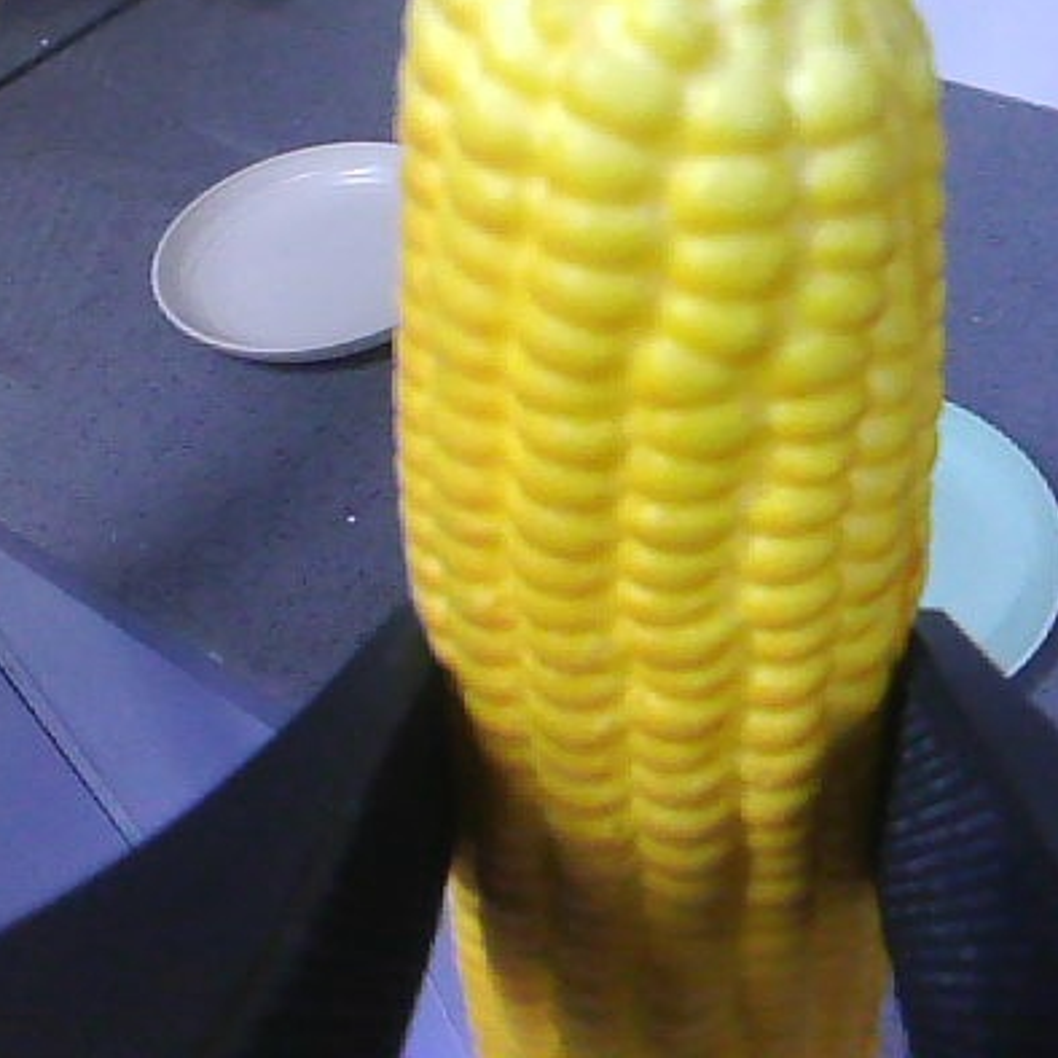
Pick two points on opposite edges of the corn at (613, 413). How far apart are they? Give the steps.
Actual span: about 3.8 cm
Edge pixels: (398, 413), (935, 413)
Span in the image = 935 - 398 = 537 px
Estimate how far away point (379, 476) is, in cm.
70.1
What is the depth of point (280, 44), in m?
1.028
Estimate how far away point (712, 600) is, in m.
0.089
